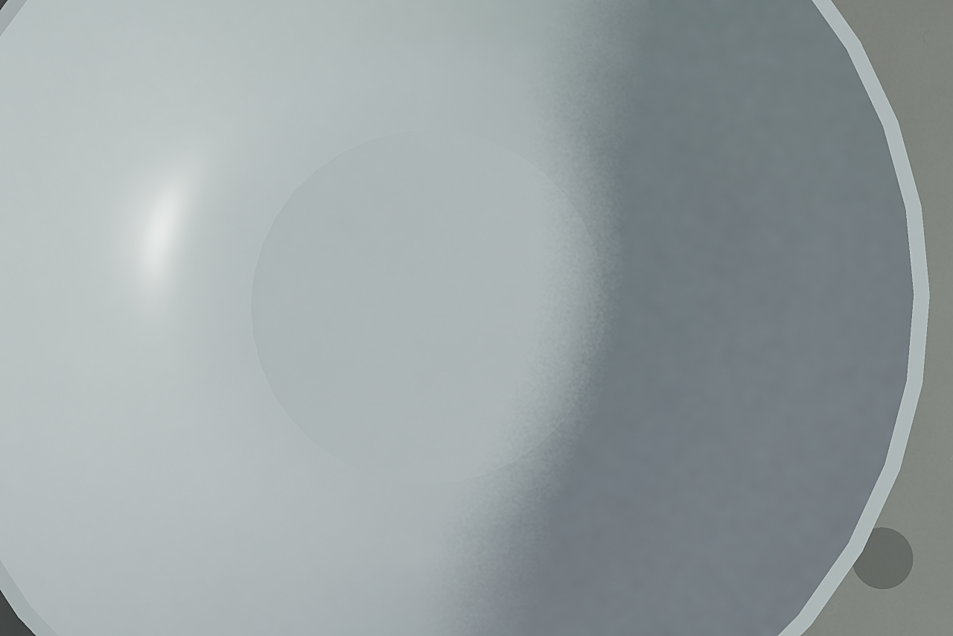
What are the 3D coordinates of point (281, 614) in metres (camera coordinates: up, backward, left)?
(-0.062, -0.290, 0.041)

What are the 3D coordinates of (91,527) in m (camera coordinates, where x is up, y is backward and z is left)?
(-0.043, -0.280, 0.078)

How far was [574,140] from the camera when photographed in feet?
1.018

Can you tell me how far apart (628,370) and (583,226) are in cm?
3.4

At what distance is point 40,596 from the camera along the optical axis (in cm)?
26.0

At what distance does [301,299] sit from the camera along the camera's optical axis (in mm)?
310

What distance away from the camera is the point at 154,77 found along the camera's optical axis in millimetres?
293

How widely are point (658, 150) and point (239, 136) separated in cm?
9.3

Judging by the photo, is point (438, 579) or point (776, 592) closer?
point (776, 592)

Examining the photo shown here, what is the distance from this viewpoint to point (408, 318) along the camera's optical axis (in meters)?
0.310

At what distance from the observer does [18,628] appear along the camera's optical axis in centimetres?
31.0

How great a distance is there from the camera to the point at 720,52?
0.942 ft

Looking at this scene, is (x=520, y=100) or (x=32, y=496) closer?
(x=32, y=496)

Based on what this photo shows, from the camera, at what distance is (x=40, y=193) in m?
0.284

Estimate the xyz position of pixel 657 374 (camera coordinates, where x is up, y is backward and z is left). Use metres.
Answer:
(-0.013, -0.307, -0.040)

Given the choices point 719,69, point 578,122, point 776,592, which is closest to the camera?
point 776,592

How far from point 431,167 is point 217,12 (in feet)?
0.189

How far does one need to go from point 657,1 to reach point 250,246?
0.342ft

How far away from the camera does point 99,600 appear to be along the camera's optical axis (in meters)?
0.270

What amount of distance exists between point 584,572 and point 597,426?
3.3cm

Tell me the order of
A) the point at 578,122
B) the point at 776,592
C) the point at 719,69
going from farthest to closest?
the point at 578,122
the point at 719,69
the point at 776,592

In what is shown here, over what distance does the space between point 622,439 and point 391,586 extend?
2.36 inches

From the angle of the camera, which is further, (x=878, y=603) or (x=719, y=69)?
(x=878, y=603)
